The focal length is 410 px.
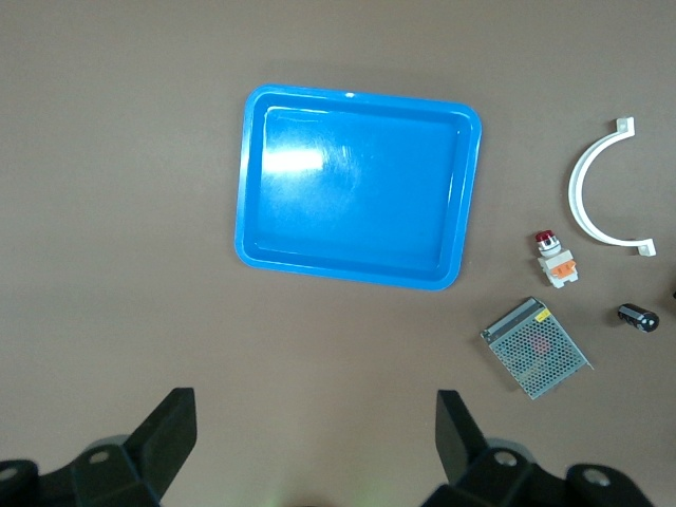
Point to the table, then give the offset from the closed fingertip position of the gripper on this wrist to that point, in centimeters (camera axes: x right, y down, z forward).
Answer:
[314,412], offset (-3.4, 19.2, 50.8)

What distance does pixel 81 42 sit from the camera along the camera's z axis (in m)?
0.606

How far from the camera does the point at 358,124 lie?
23.44 inches

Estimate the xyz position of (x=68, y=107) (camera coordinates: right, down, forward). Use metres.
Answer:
(-0.419, -0.231, 0.621)

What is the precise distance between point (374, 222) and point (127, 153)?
0.394m

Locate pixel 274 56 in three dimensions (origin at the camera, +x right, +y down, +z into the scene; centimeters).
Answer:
(-9.7, -29.2, 59.0)

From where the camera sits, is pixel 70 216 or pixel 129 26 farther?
pixel 70 216

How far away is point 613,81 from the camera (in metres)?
0.564

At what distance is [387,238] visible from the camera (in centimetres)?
61.8

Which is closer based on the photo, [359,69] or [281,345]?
[359,69]

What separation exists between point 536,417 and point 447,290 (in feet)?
0.832

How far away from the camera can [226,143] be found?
614 millimetres

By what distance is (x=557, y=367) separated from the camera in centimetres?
59.5

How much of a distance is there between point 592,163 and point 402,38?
0.324 m

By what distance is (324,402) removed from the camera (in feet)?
2.193

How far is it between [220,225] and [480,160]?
0.402 m

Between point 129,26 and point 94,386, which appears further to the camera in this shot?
point 94,386

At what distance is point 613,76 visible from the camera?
1.846 ft
